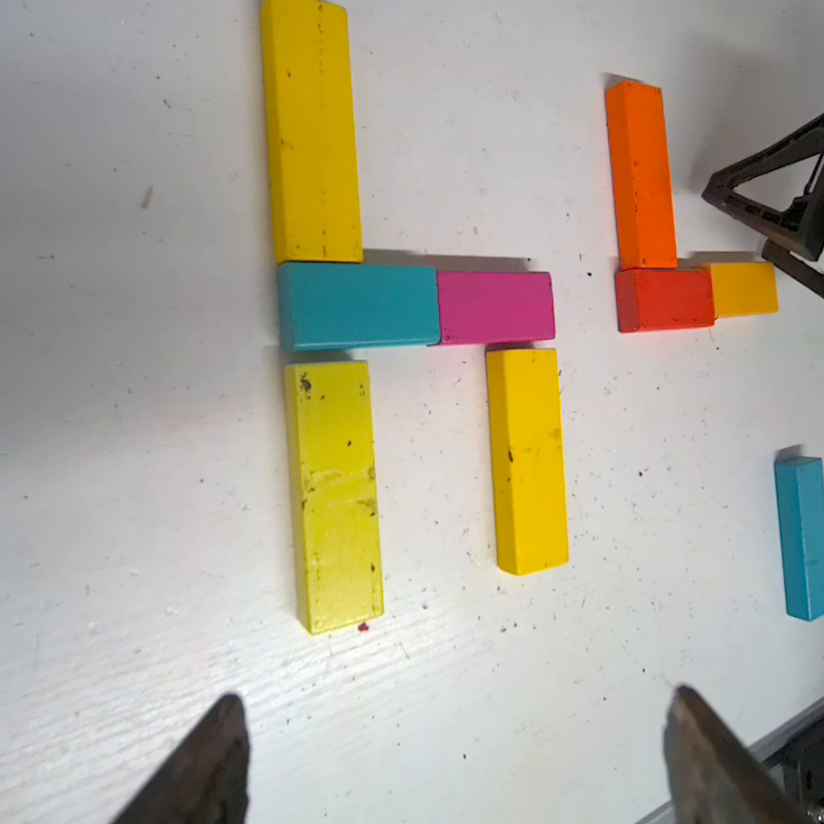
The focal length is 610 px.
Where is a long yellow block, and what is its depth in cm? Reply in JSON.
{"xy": [337, 531], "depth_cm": 21.4}
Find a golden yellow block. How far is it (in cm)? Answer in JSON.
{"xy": [518, 369], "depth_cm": 25.8}
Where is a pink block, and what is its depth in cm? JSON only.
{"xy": [493, 305], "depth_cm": 25.3}
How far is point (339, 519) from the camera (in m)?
0.21
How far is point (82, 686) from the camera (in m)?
0.18
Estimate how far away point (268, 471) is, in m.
0.22
